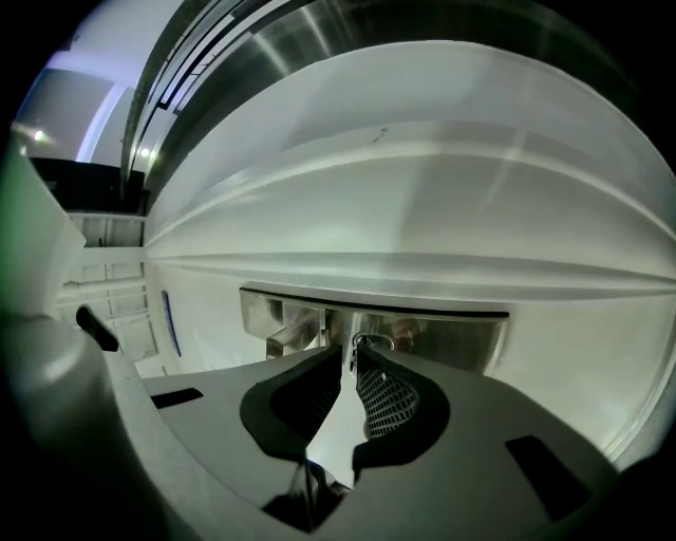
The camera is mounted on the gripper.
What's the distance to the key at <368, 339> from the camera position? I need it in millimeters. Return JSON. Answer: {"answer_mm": 148}
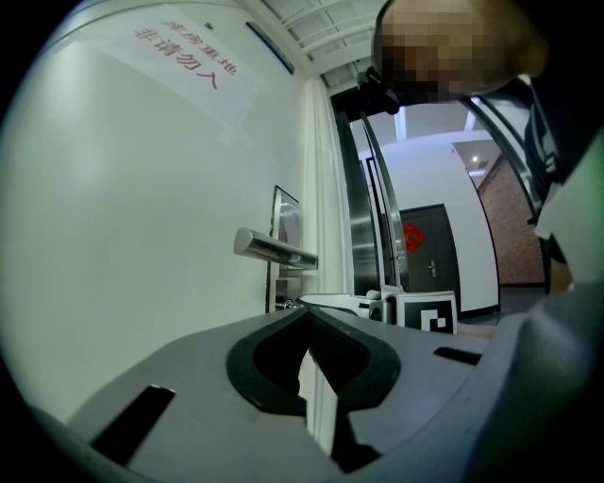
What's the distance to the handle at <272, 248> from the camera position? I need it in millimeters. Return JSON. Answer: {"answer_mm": 121}
